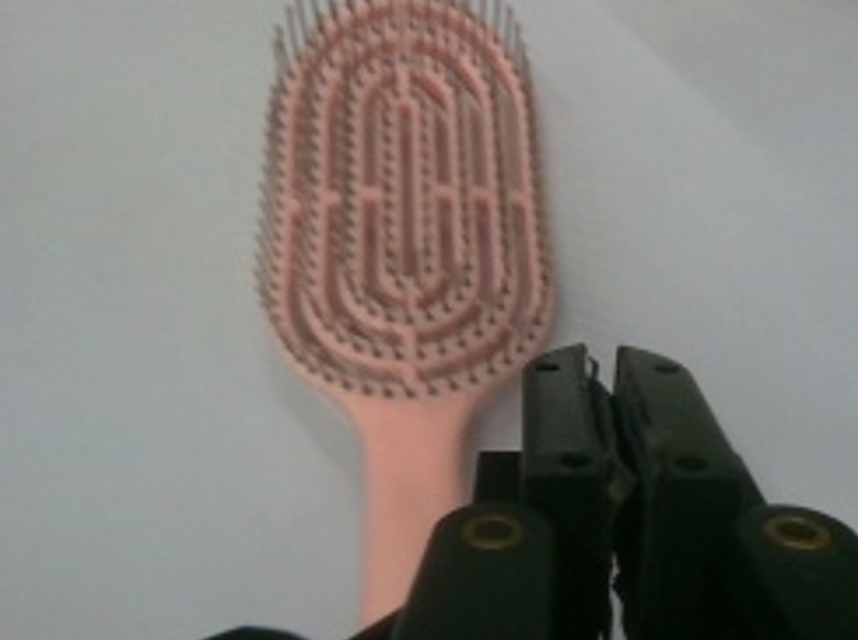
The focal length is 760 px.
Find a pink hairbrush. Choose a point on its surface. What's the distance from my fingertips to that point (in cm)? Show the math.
Where the fingertips would meet: at (584, 417), depth ~ 11.2 cm
Pink hairbrush: at (404, 264), depth ~ 19.5 cm
Ahead = object depth - fingertip depth = 19.5 - 11.2 = 8.3 cm
Right of the fingertips ~ -3.9 cm
Down from the fingertips ~ -3.4 cm
Straight-line distance = sqrt(ahead**2 + right**2 + down**2) = sqrt(8.3**2 + (-3.9)**2 + (-3.4)**2) = 9.8 cm
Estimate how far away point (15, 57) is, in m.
0.21
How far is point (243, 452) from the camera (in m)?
0.18
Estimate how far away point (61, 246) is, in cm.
19.4
